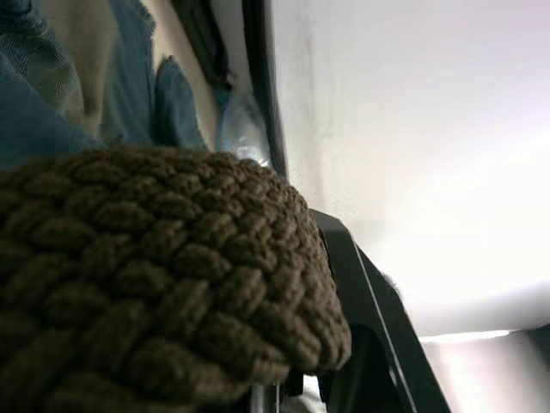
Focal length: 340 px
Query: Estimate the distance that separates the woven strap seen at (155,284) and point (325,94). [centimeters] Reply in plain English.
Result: About 71.0 centimetres apart.
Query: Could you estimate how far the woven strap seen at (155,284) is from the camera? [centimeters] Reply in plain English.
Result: It's about 5.1 centimetres away.
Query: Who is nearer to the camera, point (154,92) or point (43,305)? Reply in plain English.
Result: Point (43,305), by the look of it.
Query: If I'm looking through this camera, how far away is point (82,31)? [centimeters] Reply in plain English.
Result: Somewhere near 24.5 centimetres.
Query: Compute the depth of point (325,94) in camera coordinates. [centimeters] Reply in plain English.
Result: Its depth is about 70.6 centimetres.
